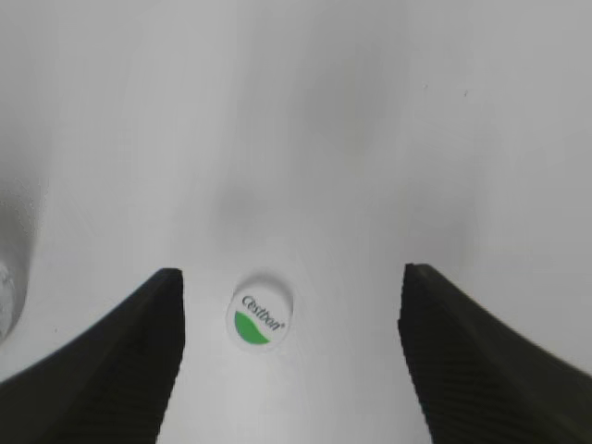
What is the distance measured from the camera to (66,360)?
0.08 meters

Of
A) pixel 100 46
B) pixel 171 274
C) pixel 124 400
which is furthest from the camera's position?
pixel 100 46

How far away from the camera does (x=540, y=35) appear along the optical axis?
0.739 feet

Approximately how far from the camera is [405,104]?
0.23 meters

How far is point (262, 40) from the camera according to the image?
22.4 centimetres

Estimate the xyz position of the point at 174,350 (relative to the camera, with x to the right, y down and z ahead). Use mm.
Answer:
(-30, 35, 111)

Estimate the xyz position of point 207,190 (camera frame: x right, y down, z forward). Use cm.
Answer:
(-4.5, -0.7, 22.5)

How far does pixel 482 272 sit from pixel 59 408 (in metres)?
0.21

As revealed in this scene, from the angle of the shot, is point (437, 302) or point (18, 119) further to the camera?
point (18, 119)

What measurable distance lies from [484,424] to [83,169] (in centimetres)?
20.8

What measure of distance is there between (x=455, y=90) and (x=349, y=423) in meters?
0.17

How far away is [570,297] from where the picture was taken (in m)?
0.23

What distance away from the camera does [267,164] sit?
8.86 inches

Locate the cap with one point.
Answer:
(289, 319)

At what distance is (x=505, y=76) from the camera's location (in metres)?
0.23

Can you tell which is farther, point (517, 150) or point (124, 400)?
point (517, 150)

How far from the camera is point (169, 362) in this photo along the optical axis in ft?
0.35

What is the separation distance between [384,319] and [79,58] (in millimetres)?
197
